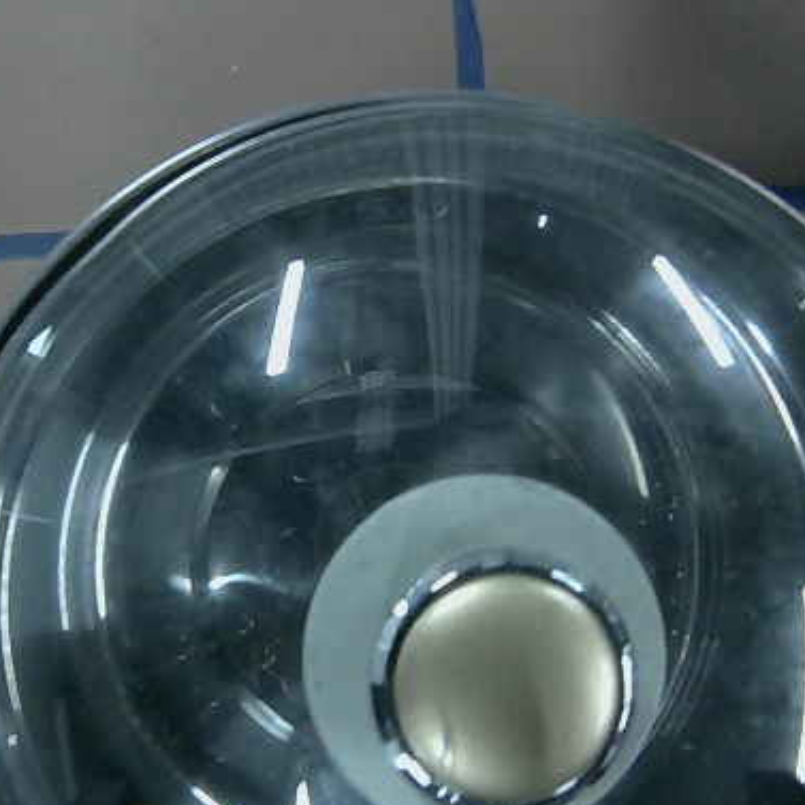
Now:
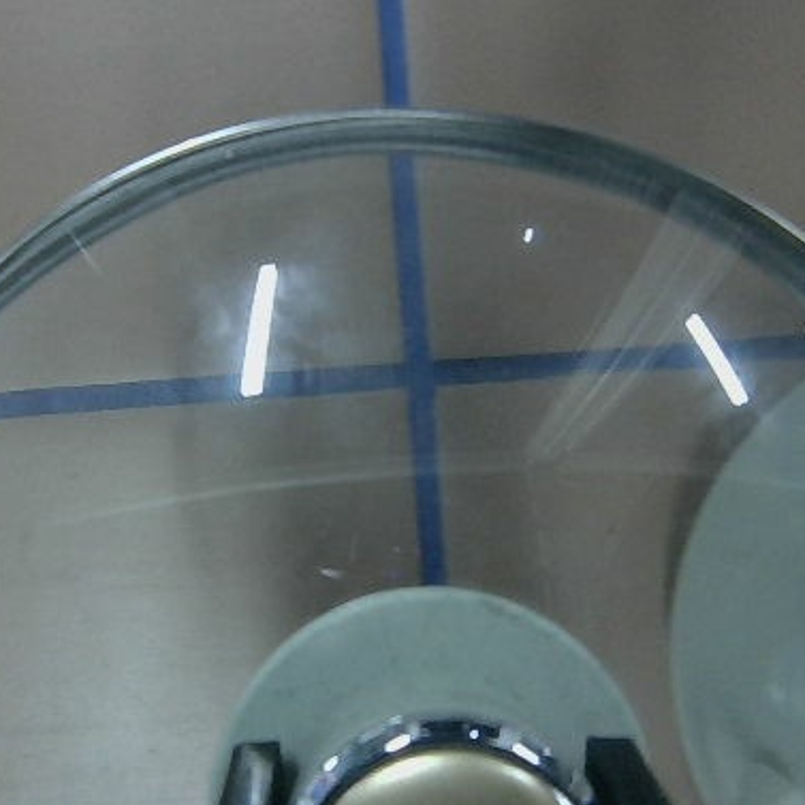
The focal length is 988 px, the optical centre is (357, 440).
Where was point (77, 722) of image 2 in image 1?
out of view
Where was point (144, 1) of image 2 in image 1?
out of view
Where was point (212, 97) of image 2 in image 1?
out of view
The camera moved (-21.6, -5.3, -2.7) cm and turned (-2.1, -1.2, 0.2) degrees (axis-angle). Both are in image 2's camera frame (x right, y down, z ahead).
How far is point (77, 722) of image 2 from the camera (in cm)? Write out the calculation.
Same point in image 1: out of view, so can't triangulate
Estimated depth: about 38.5 cm
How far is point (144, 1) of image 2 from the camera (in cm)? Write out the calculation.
Same point in image 1: out of view, so can't triangulate
Estimated depth: about 37.2 cm
